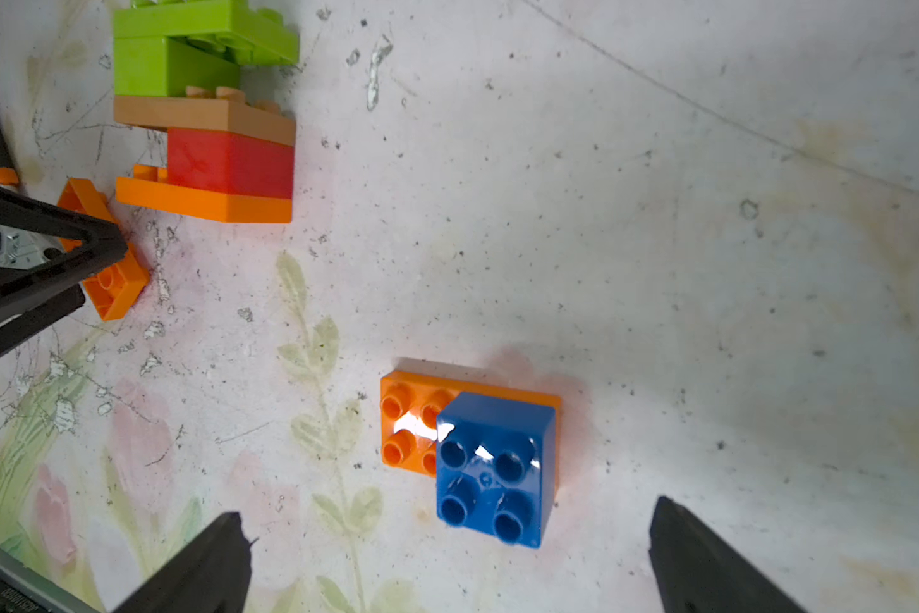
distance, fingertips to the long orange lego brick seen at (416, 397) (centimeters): 5.8
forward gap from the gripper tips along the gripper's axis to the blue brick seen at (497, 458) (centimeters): 2.1
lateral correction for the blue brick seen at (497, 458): right
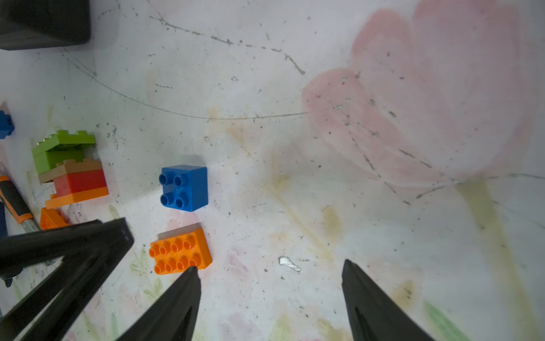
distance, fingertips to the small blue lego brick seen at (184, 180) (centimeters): 9.5
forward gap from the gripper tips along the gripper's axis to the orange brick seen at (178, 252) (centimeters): 6.2
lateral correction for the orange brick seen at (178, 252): left
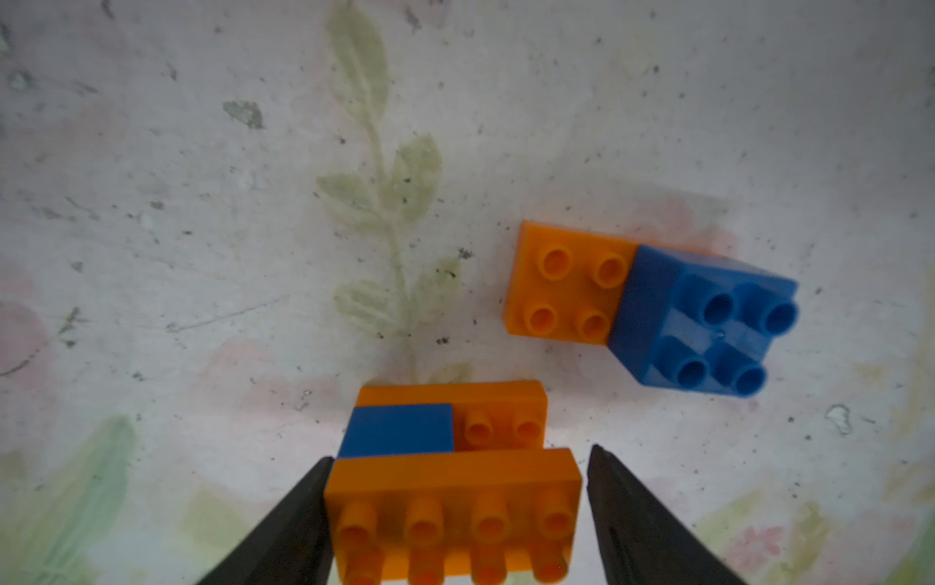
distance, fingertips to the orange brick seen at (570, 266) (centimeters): 6.3
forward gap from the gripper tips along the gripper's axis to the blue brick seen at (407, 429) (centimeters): 0.6
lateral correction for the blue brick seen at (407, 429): left
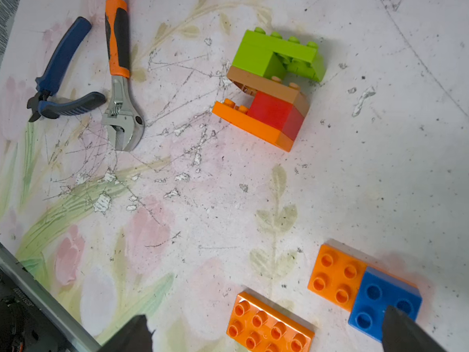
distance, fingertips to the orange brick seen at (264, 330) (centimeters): 11.9
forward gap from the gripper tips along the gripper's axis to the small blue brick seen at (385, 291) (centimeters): 4.7
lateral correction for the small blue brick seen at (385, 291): right
